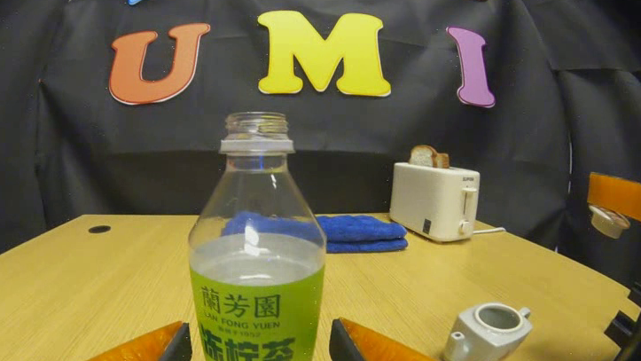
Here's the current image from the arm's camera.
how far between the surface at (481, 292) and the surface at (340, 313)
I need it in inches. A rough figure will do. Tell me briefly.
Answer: Best guess: 8 in.
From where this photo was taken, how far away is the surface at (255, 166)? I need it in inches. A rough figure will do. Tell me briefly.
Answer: 5 in, roughly.
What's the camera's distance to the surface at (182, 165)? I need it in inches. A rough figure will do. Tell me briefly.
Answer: Roughly 24 in.
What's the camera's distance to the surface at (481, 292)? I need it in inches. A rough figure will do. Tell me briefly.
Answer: Approximately 12 in.
